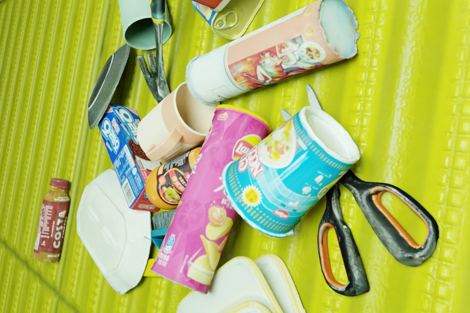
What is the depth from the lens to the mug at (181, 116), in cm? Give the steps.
Edge pixels: (151, 160), (209, 105)
Physical size across the view ≈ 11.3 cm
Size in the image = √((209 - 151)² + (160 - 105)²) = 80 px
Focal length ≈ 470 px
Distance from the camera = focal length × physical size / size in the image = 470 × 11.3 / 80 = 66.4 cm
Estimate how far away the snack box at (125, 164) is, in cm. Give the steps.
Edge pixels: (113, 104), (154, 211)
Physical size across the view ≈ 19.3 cm
Size in the image = √((154 - 113)² + (211 - 104)²) = 115 px
Distance from the camera = focal length × physical size / size in the image = 470 × 19.3 / 115 = 78.9 cm
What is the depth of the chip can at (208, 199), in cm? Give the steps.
Edge pixels: (247, 110), (178, 283)
Physical size across the view ≈ 21.8 cm
Size in the image = √((247 - 178)² + (283 - 110)²) = 186 px
Distance from the camera = focal length × physical size / size in the image = 470 × 21.8 / 186 = 55.1 cm
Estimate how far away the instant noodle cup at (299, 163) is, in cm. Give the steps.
Edge pixels: (333, 118), (244, 220)
Physical size across the view ≈ 13.5 cm
Size in the image = √((333 - 244)² + (220 - 118)²) = 135 px
Distance from the camera = focal length × physical size / size in the image = 470 × 13.5 / 135 = 47.0 cm
